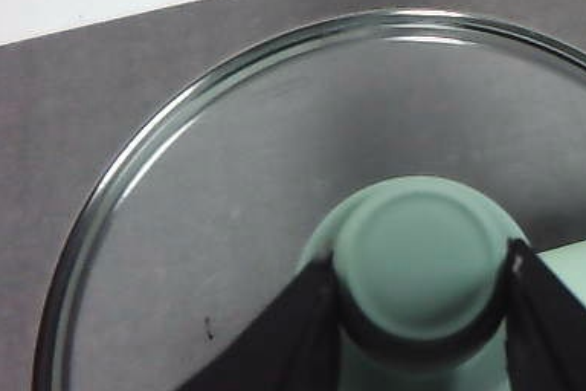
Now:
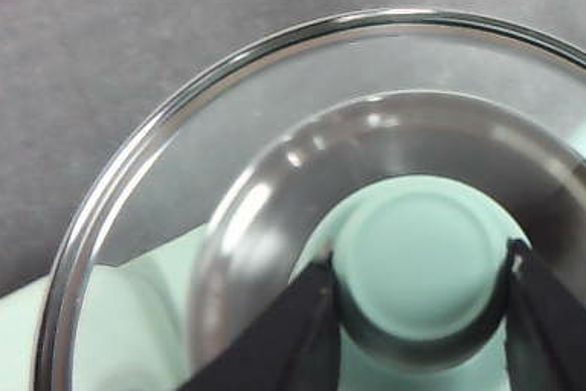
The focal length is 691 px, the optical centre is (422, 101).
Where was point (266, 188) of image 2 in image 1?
out of view
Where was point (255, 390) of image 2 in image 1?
on the gripper
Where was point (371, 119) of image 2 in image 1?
out of view
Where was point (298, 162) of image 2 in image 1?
out of view
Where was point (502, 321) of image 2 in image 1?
on the gripper
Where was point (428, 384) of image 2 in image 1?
moved
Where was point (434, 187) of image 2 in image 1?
moved
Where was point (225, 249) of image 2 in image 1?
out of view
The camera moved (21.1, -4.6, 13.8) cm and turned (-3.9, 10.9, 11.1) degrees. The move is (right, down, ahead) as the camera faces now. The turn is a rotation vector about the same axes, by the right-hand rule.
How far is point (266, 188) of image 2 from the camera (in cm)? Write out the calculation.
In image 1: out of view, so can't triangulate
Depth by eye ≈ 18.6 cm
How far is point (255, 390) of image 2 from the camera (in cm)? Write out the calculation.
In image 1: it moves with the camera, so can't triangulate
Depth by eye ≈ 7.8 cm
